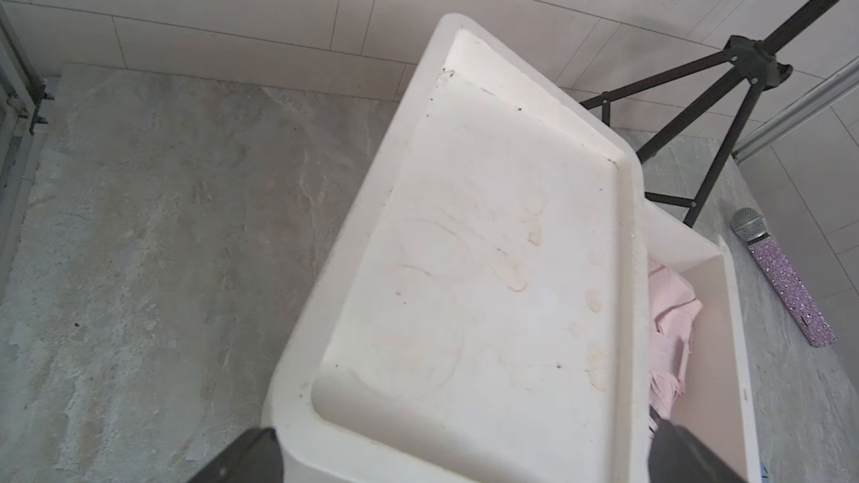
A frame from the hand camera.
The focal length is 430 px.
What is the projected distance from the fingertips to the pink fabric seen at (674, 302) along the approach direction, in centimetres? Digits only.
22.2
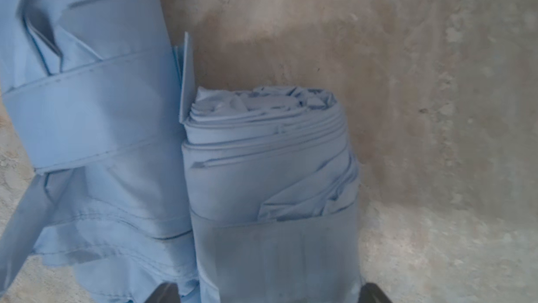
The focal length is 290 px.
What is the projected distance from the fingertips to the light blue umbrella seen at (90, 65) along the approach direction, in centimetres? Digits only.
3.4
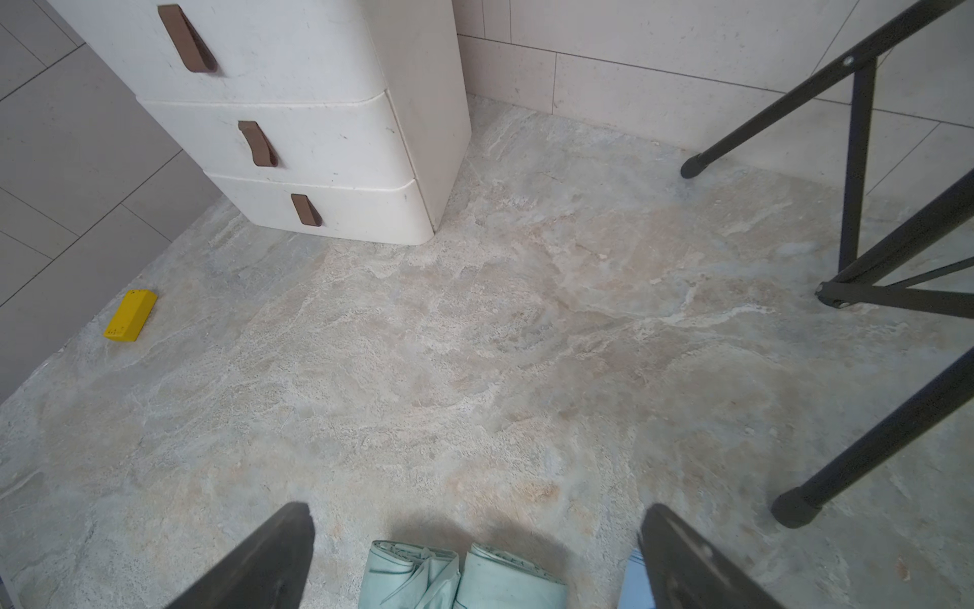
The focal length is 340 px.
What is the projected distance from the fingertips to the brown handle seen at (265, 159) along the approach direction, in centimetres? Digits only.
30.1
